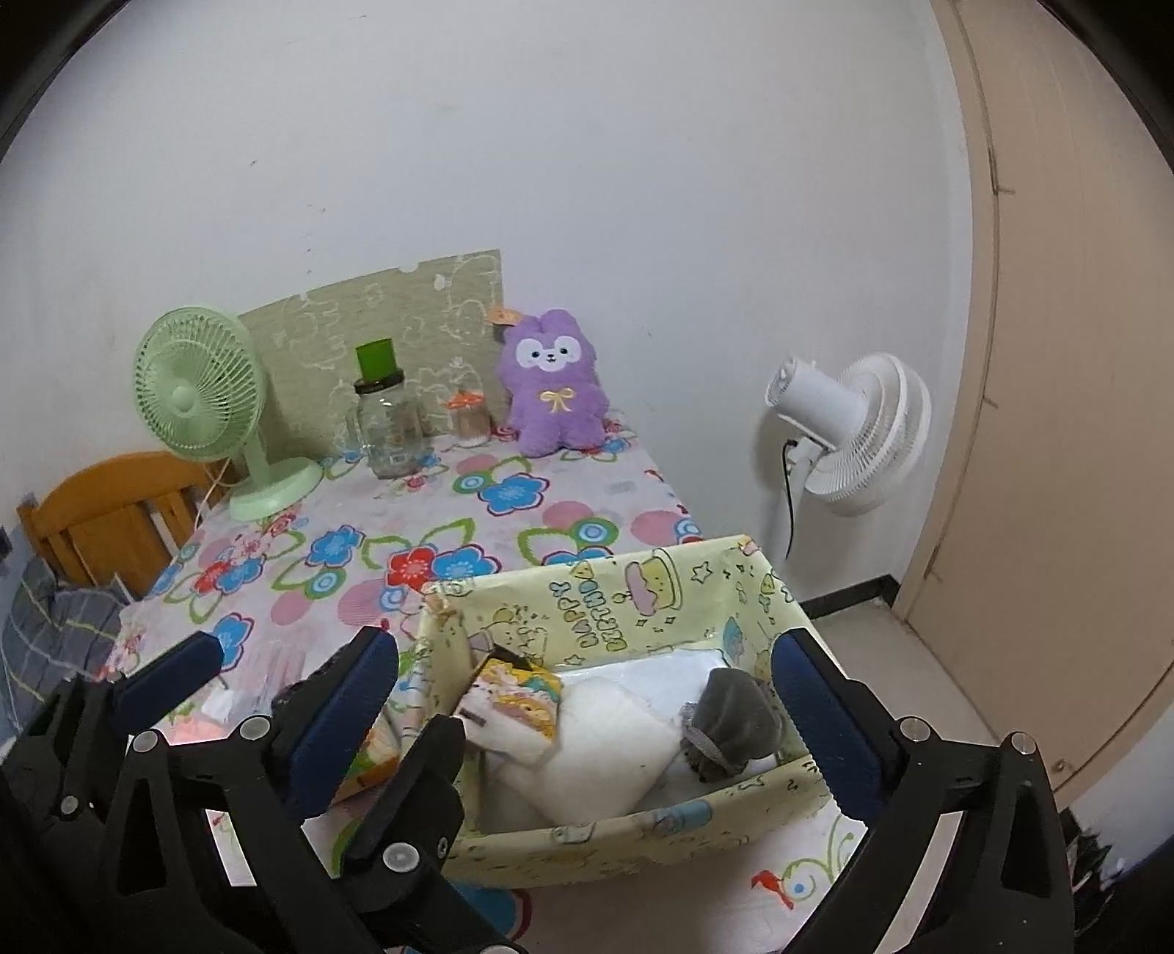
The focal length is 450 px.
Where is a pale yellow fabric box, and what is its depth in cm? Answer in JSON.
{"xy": [711, 594], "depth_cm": 27.4}
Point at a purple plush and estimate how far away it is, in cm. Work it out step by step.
Location: (548, 359)
Endpoints: (511, 392), (595, 374)
Apparent size = sqrt((595 - 511)^2 + (392 - 374)^2) = 86 px
Physical size: about 11.9 cm
Depth = focal length * physical size / apparent size = 450 * 11.9 / 86 = 62.3 cm
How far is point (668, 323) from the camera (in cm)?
69.2
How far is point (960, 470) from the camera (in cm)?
84.8
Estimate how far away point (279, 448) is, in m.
0.666
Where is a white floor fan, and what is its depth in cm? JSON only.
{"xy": [866, 419], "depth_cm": 60.1}
